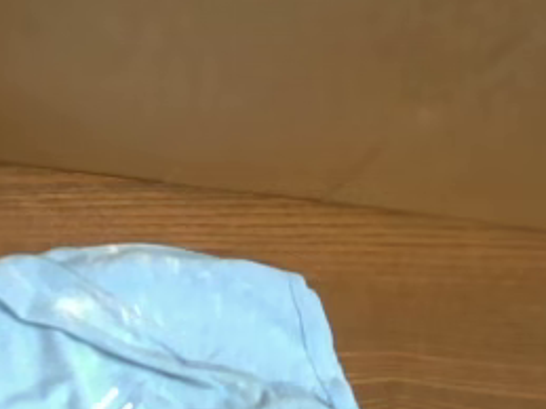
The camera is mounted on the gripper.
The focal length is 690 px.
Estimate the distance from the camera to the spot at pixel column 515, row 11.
42.3 cm
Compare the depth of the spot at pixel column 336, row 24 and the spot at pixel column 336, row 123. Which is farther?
the spot at pixel column 336, row 123
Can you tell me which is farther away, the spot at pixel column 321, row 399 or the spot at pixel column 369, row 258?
the spot at pixel column 369, row 258
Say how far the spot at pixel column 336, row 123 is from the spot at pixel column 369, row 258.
14.7 cm
